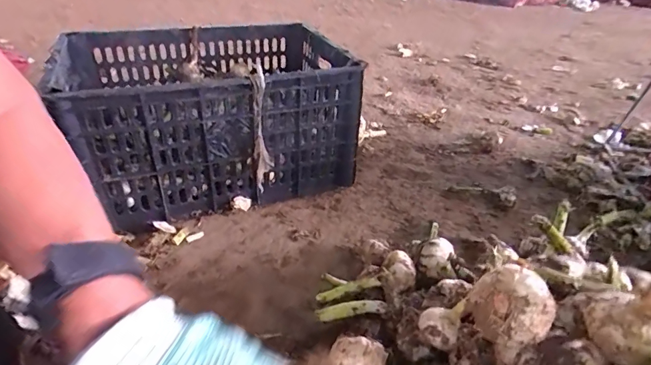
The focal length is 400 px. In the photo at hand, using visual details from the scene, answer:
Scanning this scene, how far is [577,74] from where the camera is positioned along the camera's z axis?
4.458 ft

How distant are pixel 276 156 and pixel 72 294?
0.45 metres

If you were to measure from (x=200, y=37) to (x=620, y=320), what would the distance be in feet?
2.45

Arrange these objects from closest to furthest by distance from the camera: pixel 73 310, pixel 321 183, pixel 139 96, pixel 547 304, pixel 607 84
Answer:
pixel 73 310 → pixel 547 304 → pixel 139 96 → pixel 321 183 → pixel 607 84

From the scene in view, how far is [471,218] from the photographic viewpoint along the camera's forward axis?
0.67 metres

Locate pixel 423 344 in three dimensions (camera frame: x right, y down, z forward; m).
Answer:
(0.088, 0.147, 0.360)

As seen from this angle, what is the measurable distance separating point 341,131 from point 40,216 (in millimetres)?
504

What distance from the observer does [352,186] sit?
2.416 ft

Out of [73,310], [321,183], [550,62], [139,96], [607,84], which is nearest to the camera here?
[73,310]

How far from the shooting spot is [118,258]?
0.24m

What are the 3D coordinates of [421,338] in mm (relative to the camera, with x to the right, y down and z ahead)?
(84, 136, 347)

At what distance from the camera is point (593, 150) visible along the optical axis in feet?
2.88

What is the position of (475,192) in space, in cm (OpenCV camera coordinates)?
(27.3, 1.9, 72.5)

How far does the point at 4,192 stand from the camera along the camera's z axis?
22.4 cm

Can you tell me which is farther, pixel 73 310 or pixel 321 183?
pixel 321 183

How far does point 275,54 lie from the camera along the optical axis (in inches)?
32.29

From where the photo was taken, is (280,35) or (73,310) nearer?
(73,310)

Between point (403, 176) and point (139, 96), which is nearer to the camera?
point (139, 96)

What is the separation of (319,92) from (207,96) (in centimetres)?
16.7

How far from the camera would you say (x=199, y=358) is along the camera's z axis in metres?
0.21

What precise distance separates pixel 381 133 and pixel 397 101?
216mm

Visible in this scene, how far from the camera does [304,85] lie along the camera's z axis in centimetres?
57.8

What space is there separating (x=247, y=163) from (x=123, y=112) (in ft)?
0.63
